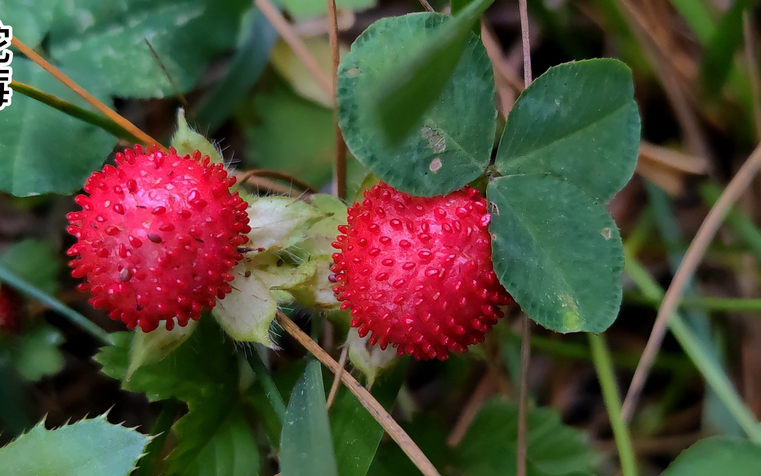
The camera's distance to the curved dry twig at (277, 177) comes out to 6.5 centimeters.
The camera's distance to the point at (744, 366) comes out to 7.7 centimeters.
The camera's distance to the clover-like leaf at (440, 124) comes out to 5.0 centimeters.
